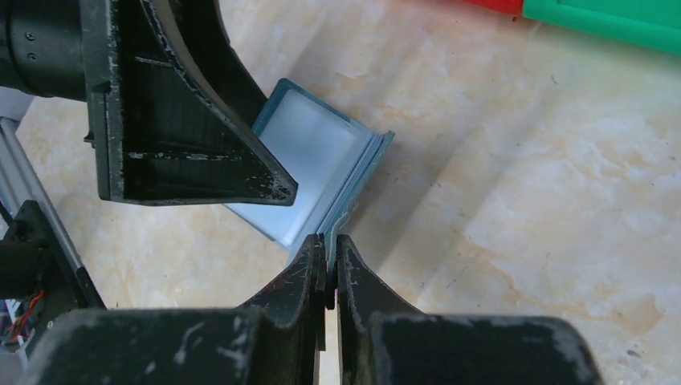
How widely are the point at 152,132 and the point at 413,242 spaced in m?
0.15

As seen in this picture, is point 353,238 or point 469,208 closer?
point 469,208

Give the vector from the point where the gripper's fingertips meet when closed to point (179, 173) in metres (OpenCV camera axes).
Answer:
(-0.072, -0.030, 0.015)

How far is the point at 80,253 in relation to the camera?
1.240ft

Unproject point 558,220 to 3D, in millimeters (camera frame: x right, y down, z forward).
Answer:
(114, 13, 181)

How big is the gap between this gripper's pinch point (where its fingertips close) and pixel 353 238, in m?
0.09

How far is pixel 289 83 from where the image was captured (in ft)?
0.78

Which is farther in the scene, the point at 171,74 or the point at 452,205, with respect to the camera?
the point at 452,205

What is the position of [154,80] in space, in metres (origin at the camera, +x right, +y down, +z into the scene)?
(-0.076, -0.047, 0.141)

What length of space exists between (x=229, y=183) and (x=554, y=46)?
0.643 ft

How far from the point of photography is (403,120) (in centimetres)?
23.1

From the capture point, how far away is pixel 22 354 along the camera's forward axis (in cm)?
38.1

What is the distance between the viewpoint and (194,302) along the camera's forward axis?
288 millimetres

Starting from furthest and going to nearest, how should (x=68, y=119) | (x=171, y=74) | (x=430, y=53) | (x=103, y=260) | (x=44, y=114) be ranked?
(x=44, y=114) → (x=68, y=119) → (x=103, y=260) → (x=430, y=53) → (x=171, y=74)

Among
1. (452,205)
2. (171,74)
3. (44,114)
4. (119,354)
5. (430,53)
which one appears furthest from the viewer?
(44,114)

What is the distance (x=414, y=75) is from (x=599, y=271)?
0.509ft

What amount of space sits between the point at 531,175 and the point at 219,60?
0.674 ft

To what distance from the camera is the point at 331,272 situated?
4.97 inches

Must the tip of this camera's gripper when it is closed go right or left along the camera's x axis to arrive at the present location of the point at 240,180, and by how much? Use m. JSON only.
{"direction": "left", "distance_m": 0.045}

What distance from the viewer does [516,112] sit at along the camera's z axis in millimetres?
200

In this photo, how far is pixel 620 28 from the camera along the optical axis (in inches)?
6.16

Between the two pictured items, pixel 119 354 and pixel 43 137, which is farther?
pixel 43 137

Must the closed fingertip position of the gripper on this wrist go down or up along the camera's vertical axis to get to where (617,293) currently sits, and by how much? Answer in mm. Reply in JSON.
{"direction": "down", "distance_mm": 27}

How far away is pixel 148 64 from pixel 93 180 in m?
0.33

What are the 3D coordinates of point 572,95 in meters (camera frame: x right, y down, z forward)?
(0.127, -0.054, 0.188)

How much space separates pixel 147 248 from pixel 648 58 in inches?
15.46

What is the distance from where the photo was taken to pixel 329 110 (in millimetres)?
232
